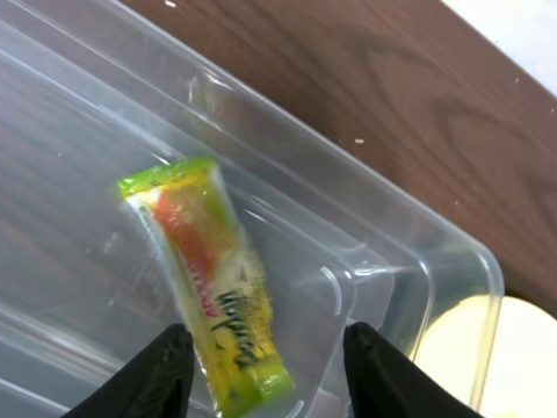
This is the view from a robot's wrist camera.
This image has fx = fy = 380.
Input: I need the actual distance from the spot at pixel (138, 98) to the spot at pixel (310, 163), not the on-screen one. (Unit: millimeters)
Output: Around 116 millimeters.
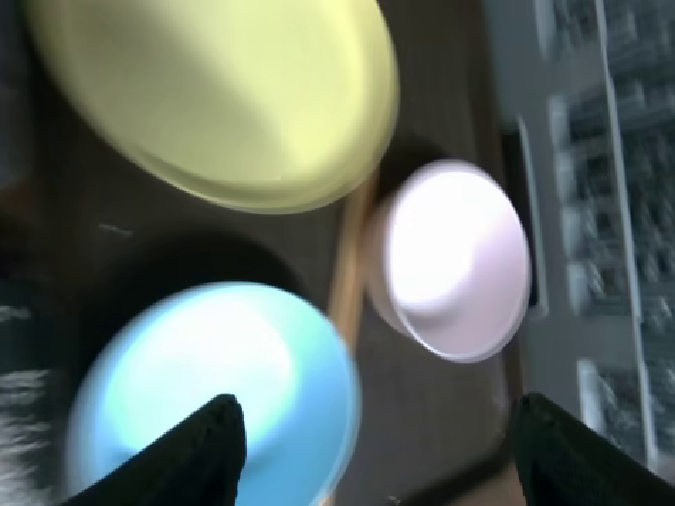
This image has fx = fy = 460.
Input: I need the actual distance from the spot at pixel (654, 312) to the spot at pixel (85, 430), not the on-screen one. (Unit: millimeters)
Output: Around 514 millimeters.
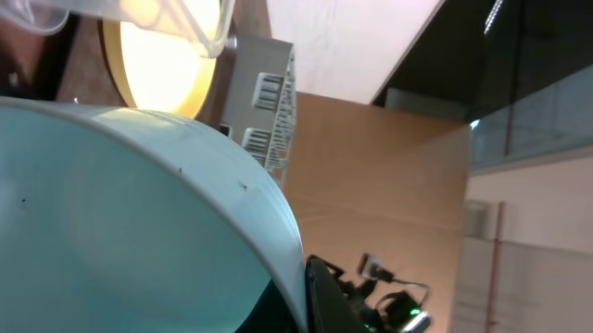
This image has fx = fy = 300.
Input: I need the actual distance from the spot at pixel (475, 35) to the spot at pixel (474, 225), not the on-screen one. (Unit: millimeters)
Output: Around 1575 millimeters.
